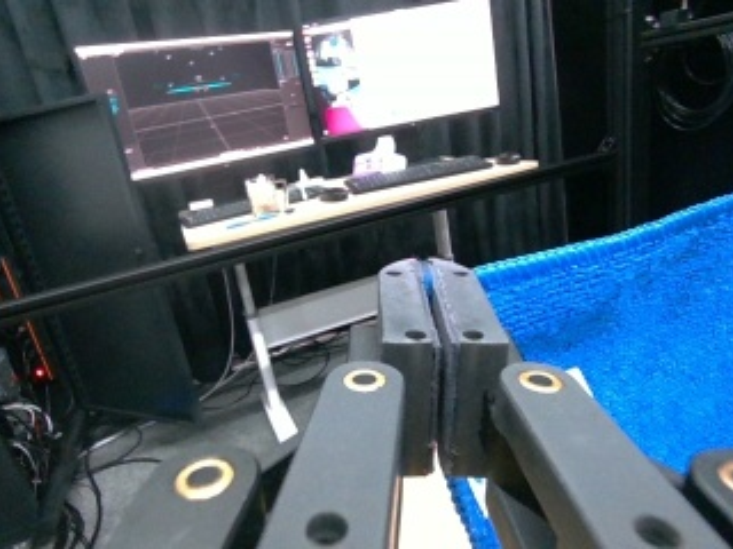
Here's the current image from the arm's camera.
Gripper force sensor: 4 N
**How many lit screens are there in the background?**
Two screens

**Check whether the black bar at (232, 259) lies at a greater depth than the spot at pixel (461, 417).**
Yes.

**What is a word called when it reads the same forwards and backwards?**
A word that reads the same in both directions is called a palindrome.

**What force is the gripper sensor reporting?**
4 N

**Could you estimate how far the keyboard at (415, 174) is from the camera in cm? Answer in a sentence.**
The camera's distance to the keyboard at (415, 174) comes out to 144cm.

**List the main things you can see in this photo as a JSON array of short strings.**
["monitors", "desk", "keyboards", "blue cloth", "gripper", "black curtain", "black bar", "cables"]

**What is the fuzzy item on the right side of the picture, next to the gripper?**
A blue cloth or towel

